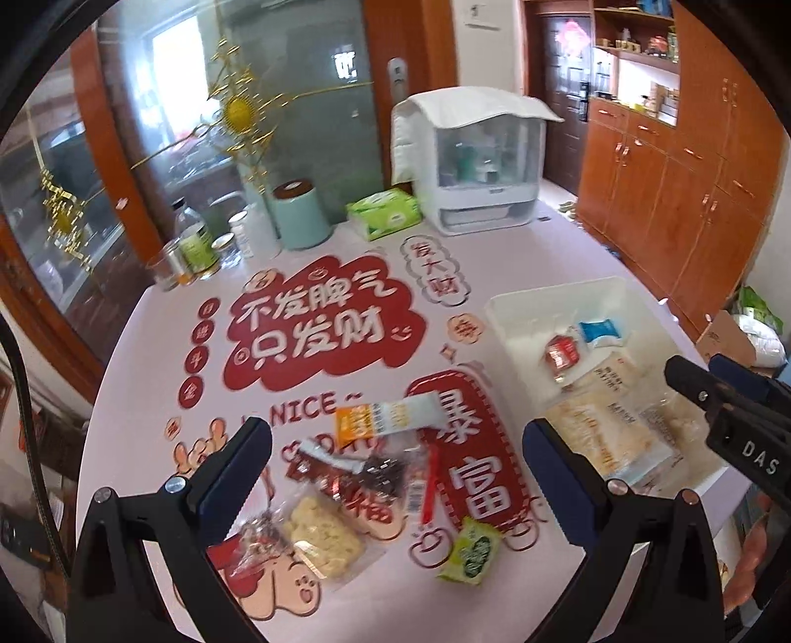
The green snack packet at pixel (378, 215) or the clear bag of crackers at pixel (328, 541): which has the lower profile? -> the clear bag of crackers
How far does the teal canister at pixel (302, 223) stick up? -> 0.126 m
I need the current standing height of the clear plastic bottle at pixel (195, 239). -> 0.175 m
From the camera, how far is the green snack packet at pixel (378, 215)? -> 0.561 m
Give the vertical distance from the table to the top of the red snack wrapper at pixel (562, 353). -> 0.032 m
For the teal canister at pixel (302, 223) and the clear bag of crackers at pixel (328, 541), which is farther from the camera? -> the teal canister
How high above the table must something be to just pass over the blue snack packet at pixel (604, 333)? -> 0.025 m
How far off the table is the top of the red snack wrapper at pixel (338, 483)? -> 0.016 m
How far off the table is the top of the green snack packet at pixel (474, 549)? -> 0.018 m
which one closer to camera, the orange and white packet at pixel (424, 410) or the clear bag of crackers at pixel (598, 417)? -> the clear bag of crackers
